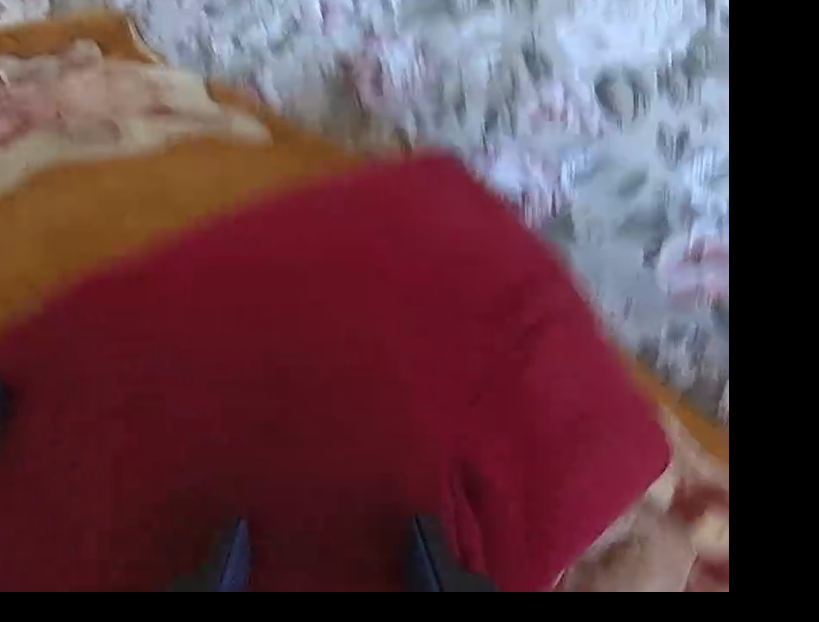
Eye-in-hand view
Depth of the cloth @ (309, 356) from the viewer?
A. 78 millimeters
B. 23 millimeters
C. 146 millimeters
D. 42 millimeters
C
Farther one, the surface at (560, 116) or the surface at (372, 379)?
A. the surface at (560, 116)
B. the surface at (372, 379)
A
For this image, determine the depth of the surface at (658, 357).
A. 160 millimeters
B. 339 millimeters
B
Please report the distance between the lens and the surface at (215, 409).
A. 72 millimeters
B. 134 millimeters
B
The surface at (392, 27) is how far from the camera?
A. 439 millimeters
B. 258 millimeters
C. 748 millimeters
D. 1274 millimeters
A
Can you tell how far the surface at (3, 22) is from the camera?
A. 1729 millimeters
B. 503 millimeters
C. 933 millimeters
B
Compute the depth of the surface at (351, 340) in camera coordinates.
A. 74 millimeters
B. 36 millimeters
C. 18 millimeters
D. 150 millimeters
D
